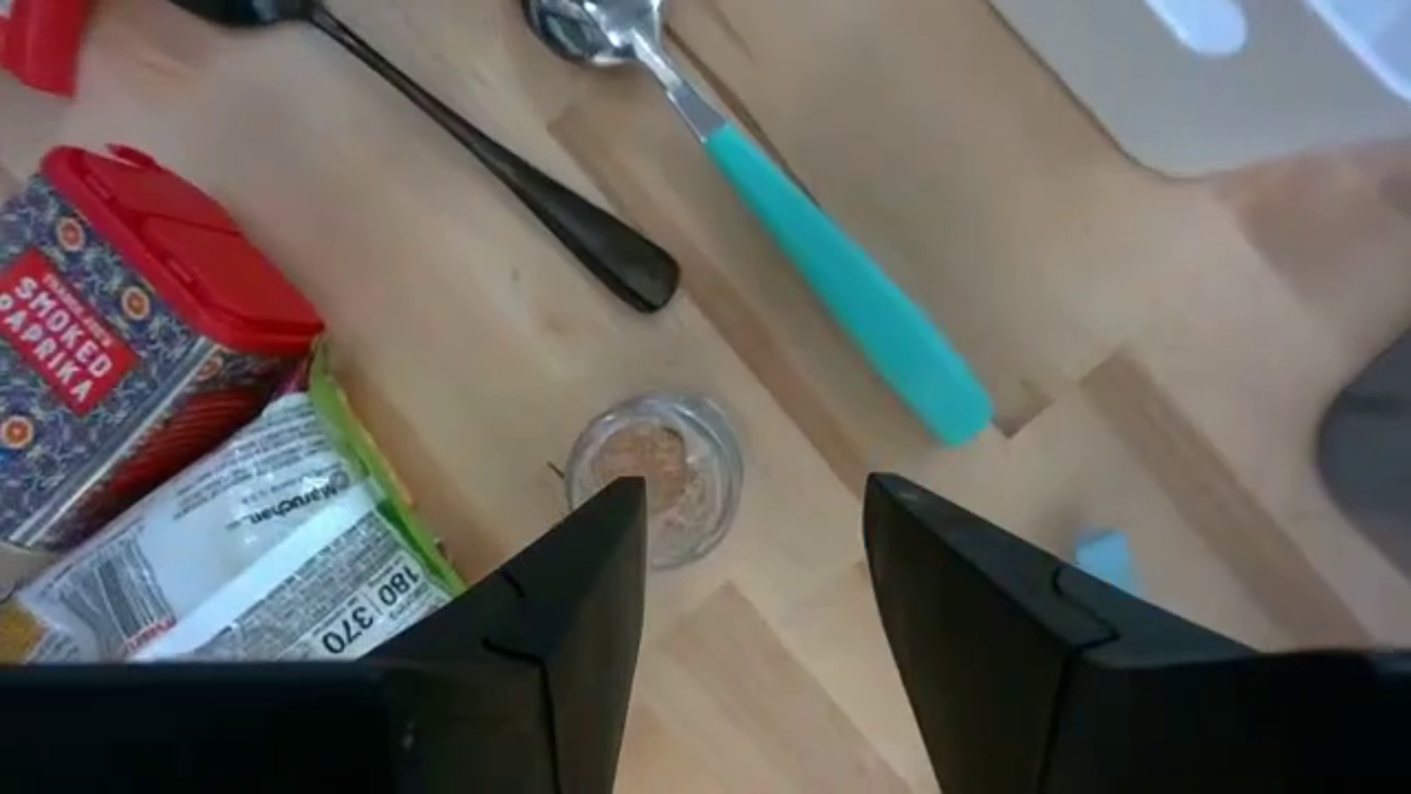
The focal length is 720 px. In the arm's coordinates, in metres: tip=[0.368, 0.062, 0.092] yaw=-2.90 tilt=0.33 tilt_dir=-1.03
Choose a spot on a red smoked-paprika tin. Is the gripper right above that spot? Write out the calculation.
Red smoked-paprika tin: at (122, 331)
Going straight down, the gripper lands at: (773, 442)
Gap right in the image ~ -0.153 m
Gap up in the image ~ 0.031 m
Image right, in the arm's axes = (cos(yaw), sin(yaw)) = (cos(-2.90), sin(-2.90)) = (-0.971, -0.239)
Image up, in the arm's axes = (-sin(yaw), cos(yaw)) = (0.239, -0.971)
Move = gap right * image right + gap up * image up = -0.153 * (-0.971, -0.239) + 0.031 * (0.239, -0.971) = (0.156, 0.006) m
New position = tip + move = (0.368, 0.062) + (0.156, 0.006) = (0.524, 0.068) m
Distance to move = sqrt(0.156**2 + 0.006**2) = 0.156 m
Lined up (within 0.02 m)? 0.156 >= 0.02, so no
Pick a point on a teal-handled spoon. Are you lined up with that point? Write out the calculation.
Teal-handled spoon: at (849, 290)
Going straight down, the gripper lands at: (773, 442)
Gap right in the image ~ 0.021 m
Gap up in the image ~ 0.043 m
Image right, in the arm's axes = (cos(yaw), sin(yaw)) = (cos(-2.90), sin(-2.90)) = (-0.971, -0.239)
Image up, in the arm's axes = (-sin(yaw), cos(yaw)) = (0.239, -0.971)
Move = gap right * image right + gap up * image up = 0.021 * (-0.971, -0.239) + 0.043 * (0.239, -0.971) = (-0.010, -0.047) m
New position = tip + move = (0.368, 0.062) + (-0.010, -0.047) = (0.358, 0.015) m
Distance to move = sqrt((-0.010)**2 + (-0.047)**2) = 0.048 m
Lined up (within 0.02 m)? 0.048 >= 0.02, so no
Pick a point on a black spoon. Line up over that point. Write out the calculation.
Black spoon: at (503, 170)
Going straight down, the gripper lands at: (773, 442)
Gap right in the image ~ -0.077 m
Gap up in the image ~ 0.079 m
Image right, in the arm's axes = (cos(yaw), sin(yaw)) = (cos(-2.90), sin(-2.90)) = (-0.971, -0.239)
Image up, in the arm's axes = (-sin(yaw), cos(yaw)) = (0.239, -0.971)
Move = gap right * image right + gap up * image up = -0.077 * (-0.971, -0.239) + 0.079 * (0.239, -0.971) = (0.094, -0.058) m
New position = tip + move = (0.368, 0.062) + (0.094, -0.058) = (0.462, 0.004) m
Distance to move = sqrt(0.094**2 + (-0.058)**2) = 0.110 m
Lined up to begin with (within 0.02 m)? 0.110 >= 0.02, so no
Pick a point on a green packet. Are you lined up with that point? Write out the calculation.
Green packet: at (267, 561)
Going straight down, the gripper lands at: (773, 442)
Gap right in the image ~ -0.122 m
Gap up in the image ~ -0.026 m
Image right, in the arm's axes = (cos(yaw), sin(yaw)) = (cos(-2.90), sin(-2.90)) = (-0.971, -0.239)
Image up, in the arm's axes = (-sin(yaw), cos(yaw)) = (0.239, -0.971)
Move = gap right * image right + gap up * image up = -0.122 * (-0.971, -0.239) + (-0.026) * (0.239, -0.971) = (0.112, 0.054) m
New position = tip + move = (0.368, 0.062) + (0.112, 0.054) = (0.480, 0.116) m
Distance to move = sqrt(0.112**2 + 0.054**2) = 0.124 m
Lined up (within 0.02 m)? 0.124 >= 0.02, so no
